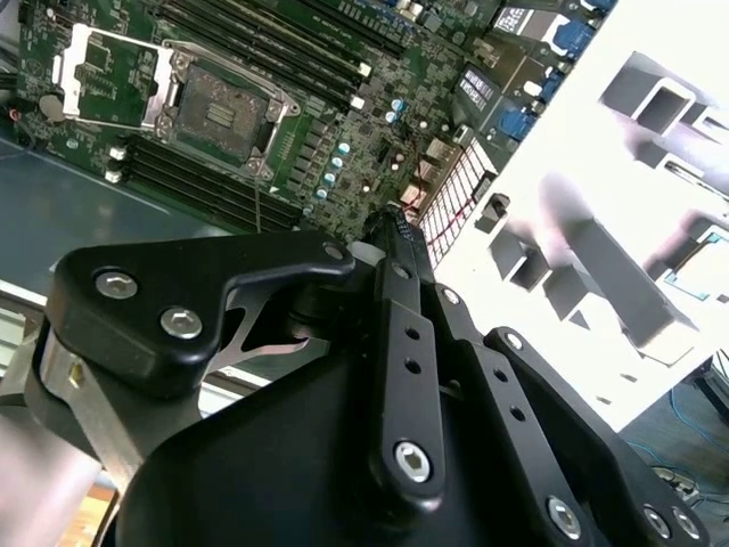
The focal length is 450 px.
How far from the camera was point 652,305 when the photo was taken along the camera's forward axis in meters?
0.284

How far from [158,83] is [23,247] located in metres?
0.139

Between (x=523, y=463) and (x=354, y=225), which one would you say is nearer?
(x=523, y=463)

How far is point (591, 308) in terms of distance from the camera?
0.430 metres

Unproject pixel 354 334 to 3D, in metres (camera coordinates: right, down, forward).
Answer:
(-0.002, 0.016, 0.112)

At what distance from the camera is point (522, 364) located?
113 mm

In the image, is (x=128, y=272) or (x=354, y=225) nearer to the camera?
(x=128, y=272)

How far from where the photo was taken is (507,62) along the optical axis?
227mm

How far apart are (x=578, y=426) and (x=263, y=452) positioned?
7.1 cm

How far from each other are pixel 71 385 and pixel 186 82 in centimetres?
29.4

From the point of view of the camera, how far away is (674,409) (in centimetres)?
164.8

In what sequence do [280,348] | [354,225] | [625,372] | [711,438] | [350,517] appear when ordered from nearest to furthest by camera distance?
[350,517] → [280,348] → [354,225] → [625,372] → [711,438]

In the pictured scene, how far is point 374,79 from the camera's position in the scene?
313mm

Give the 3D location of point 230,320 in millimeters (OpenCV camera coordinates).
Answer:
(-29, 11, 99)

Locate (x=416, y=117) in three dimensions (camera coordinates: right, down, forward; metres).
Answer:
(0.039, -0.111, 0.328)

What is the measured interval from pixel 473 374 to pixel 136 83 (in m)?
0.334

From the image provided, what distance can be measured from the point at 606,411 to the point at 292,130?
18.09 inches

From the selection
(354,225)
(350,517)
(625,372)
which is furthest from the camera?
(625,372)

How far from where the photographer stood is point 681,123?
1.078ft

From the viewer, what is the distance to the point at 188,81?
1.044ft

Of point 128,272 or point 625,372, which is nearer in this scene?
point 128,272

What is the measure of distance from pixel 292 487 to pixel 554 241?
38.0cm

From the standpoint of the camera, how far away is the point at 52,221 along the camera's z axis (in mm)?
300
